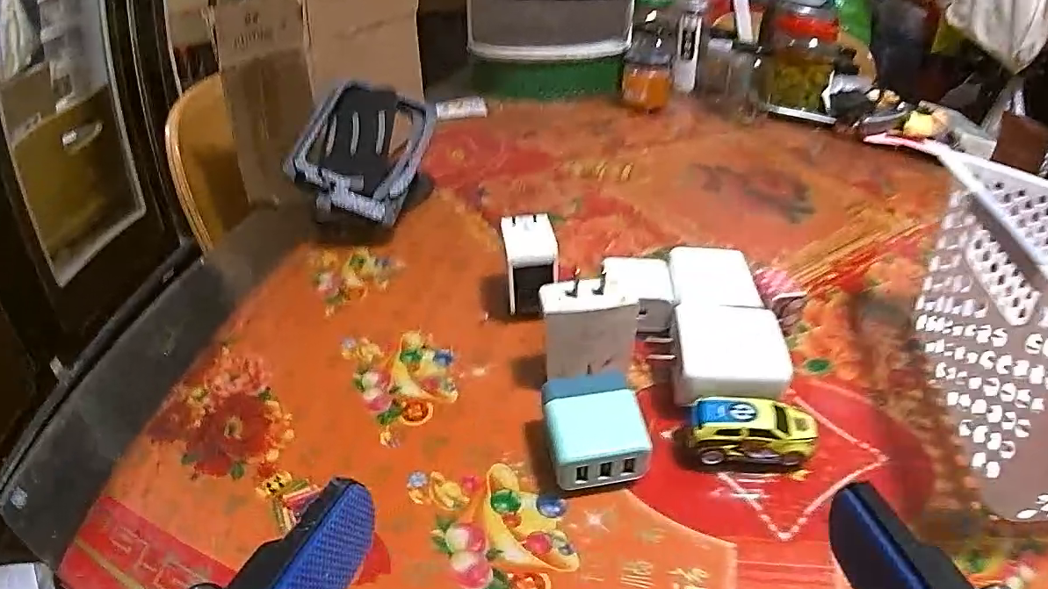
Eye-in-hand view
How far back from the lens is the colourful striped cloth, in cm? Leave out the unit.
colourful striped cloth not visible
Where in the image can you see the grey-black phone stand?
(364, 156)
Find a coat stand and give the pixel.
not in frame
